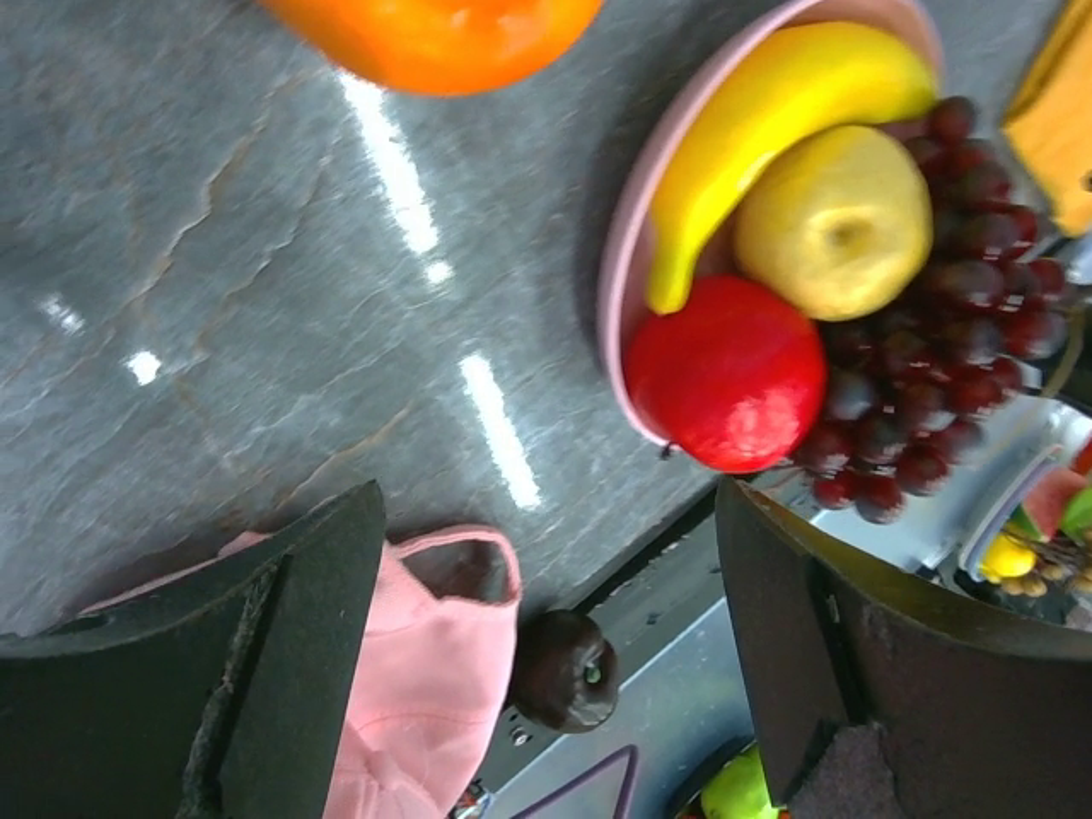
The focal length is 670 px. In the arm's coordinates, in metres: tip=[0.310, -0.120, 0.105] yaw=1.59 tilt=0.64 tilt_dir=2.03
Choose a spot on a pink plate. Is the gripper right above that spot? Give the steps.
Pink plate: at (627, 255)
Where the gripper would land: (377, 321)
Gap right in the picture ≈ 0.079 m
Gap up in the picture ≈ 0.013 m
Picture right, in the arm's axes = (cos(yaw), sin(yaw)) = (cos(1.59), sin(1.59)) = (-0.019, 1.000)
Picture up, in the arm's axes = (-sin(yaw), cos(yaw)) = (-1.000, -0.019)
Move = gap right * picture right + gap up * picture up = 0.079 * (-0.019, 1.000) + 0.013 * (-1.000, -0.019) = (-0.015, 0.079) m
New position = tip + move = (0.310, -0.120) + (-0.015, 0.079) = (0.295, -0.041) m
Distance to move = sqrt((-0.015)^2 + 0.079^2) = 0.080 m
Lined up (within 0.02 m)? 0.080 >= 0.02, so no
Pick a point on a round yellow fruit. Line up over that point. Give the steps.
Round yellow fruit: at (836, 220)
Where the gripper would land: (377, 321)
Gap right in the picture ≈ 0.149 m
Gap up in the picture ≈ 0.021 m
Picture right, in the arm's axes = (cos(yaw), sin(yaw)) = (cos(1.59), sin(1.59)) = (-0.019, 1.000)
Picture up, in the arm's axes = (-sin(yaw), cos(yaw)) = (-1.000, -0.019)
Move = gap right * picture right + gap up * picture up = 0.149 * (-0.019, 1.000) + 0.021 * (-1.000, -0.019) = (-0.024, 0.149) m
New position = tip + move = (0.310, -0.120) + (-0.024, 0.149) = (0.286, 0.029) m
Distance to move = sqrt((-0.024)^2 + 0.149^2) = 0.151 m
Already lined up (within 0.02 m)? 0.151 >= 0.02, so no
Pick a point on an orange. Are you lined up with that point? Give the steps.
Orange: at (418, 46)
Where the gripper would land: (377, 321)
Gap right in the picture ≈ 0.000 m
Gap up in the picture ≈ 0.085 m
Picture right, in the arm's axes = (cos(yaw), sin(yaw)) = (cos(1.59), sin(1.59)) = (-0.019, 1.000)
Picture up, in the arm's axes = (-sin(yaw), cos(yaw)) = (-1.000, -0.019)
Move = gap right * picture right + gap up * picture up = 0.000 * (-0.019, 1.000) + 0.085 * (-1.000, -0.019) = (-0.085, -0.002) m
New position = tip + move = (0.310, -0.120) + (-0.085, -0.002) = (0.225, -0.122) m
Distance to move = sqrt((-0.085)^2 + (-0.002)^2) = 0.085 m
Lined up (within 0.02 m)? 0.085 >= 0.02, so no
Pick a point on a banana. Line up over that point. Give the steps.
Banana: at (813, 77)
Where the gripper would land: (377, 321)
Gap right in the picture ≈ 0.145 m
Gap up in the picture ≈ 0.064 m
Picture right, in the arm's axes = (cos(yaw), sin(yaw)) = (cos(1.59), sin(1.59)) = (-0.019, 1.000)
Picture up, in the arm's axes = (-sin(yaw), cos(yaw)) = (-1.000, -0.019)
Move = gap right * picture right + gap up * picture up = 0.145 * (-0.019, 1.000) + 0.064 * (-1.000, -0.019) = (-0.067, 0.144) m
New position = tip + move = (0.310, -0.120) + (-0.067, 0.144) = (0.243, 0.024) m
Distance to move = sqrt((-0.067)^2 + 0.144^2) = 0.159 m
Already lined up (within 0.02 m)? 0.159 >= 0.02, so no
